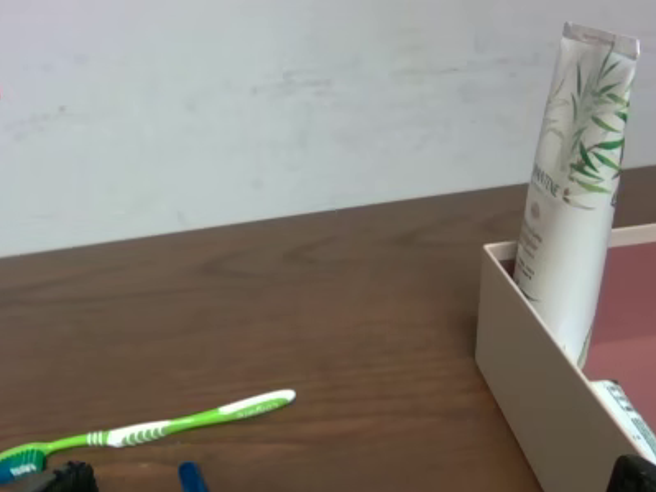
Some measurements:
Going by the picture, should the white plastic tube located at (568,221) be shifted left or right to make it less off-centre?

left

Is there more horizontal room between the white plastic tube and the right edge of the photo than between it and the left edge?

no

